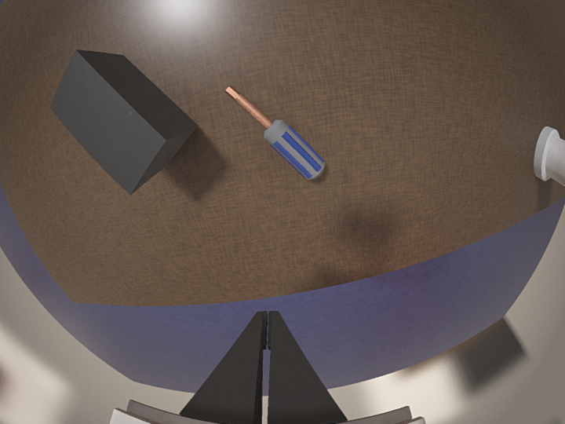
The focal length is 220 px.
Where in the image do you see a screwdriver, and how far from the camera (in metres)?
(284, 140), 0.148 metres

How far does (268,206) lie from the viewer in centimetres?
19.6

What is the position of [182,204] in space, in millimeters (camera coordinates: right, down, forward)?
(-93, -7, 191)

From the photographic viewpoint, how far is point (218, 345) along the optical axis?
1988mm

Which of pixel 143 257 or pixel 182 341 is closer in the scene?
pixel 143 257

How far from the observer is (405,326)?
201.9 cm

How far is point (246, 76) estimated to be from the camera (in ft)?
0.463

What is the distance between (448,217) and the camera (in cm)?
21.2

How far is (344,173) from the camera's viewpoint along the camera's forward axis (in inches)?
7.21

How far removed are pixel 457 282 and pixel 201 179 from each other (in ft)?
8.382

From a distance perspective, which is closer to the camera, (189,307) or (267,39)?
(267,39)

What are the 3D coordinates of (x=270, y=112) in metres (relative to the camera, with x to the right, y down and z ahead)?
(-0.009, -0.076, 0.156)

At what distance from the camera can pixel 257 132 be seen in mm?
163

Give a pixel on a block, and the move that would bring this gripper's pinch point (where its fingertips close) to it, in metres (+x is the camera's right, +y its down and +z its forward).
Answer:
[120,117], offset (-0.087, -0.105, -0.005)

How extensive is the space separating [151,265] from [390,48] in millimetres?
330

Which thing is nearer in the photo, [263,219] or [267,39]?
[267,39]

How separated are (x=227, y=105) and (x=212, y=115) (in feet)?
0.047

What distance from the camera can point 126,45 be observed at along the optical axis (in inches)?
4.49

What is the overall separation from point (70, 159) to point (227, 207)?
0.193 meters
